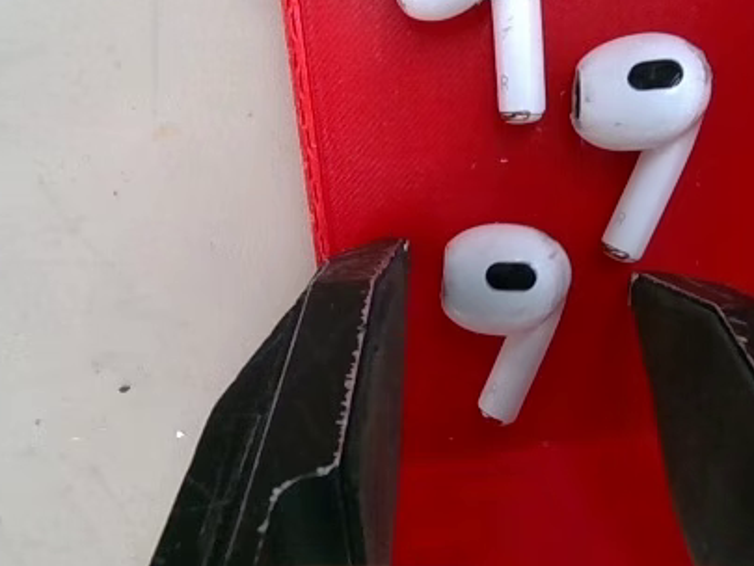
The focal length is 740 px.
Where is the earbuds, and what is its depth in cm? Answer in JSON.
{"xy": [507, 285], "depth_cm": 9.5}
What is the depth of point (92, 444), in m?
0.11
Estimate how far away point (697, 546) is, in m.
0.09
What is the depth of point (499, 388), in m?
0.11
